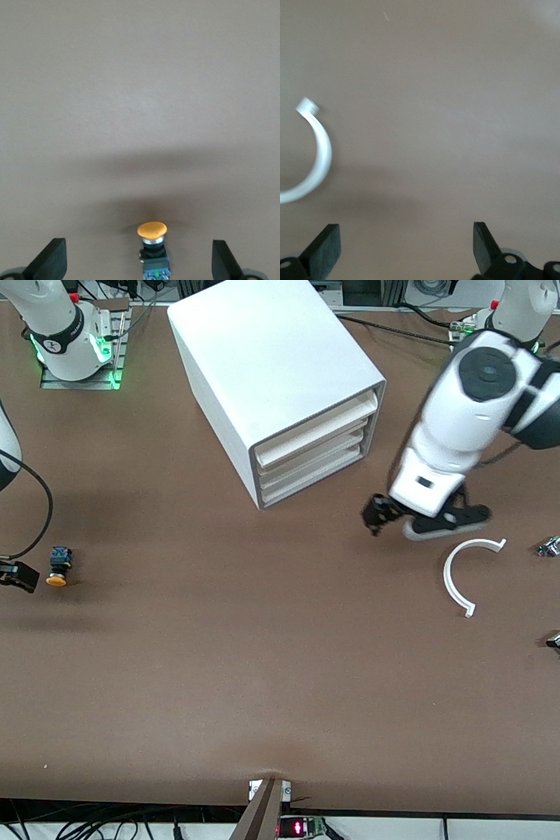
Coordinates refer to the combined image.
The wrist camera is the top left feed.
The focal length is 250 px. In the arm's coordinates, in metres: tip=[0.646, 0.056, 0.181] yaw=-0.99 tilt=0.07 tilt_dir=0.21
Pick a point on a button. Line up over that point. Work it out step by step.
Button: pixel (153, 255)
Going straight down, the gripper lands at: (145, 192)
Gap right in the picture: about 0.009 m
Gap up in the picture: about -0.079 m
Picture right, in the arm's axes = (cos(yaw), sin(yaw)) = (cos(-0.99), sin(-0.99)) = (0.549, -0.836)
Picture up, in the arm's axes = (-sin(yaw), cos(yaw)) = (0.836, 0.549)
Move = gap right * picture right + gap up * picture up = 0.009 * (0.549, -0.836) + (-0.079) * (0.836, 0.549) = (-0.061, -0.051) m
New position = tip + move = (0.646, 0.056) + (-0.061, -0.051) = (0.585, 0.005) m
Length of the move = sqrt((-0.061)^2 + (-0.051)^2) = 0.080 m
Lined up before the move (within 0.02 m)? 0.080 >= 0.02, so no
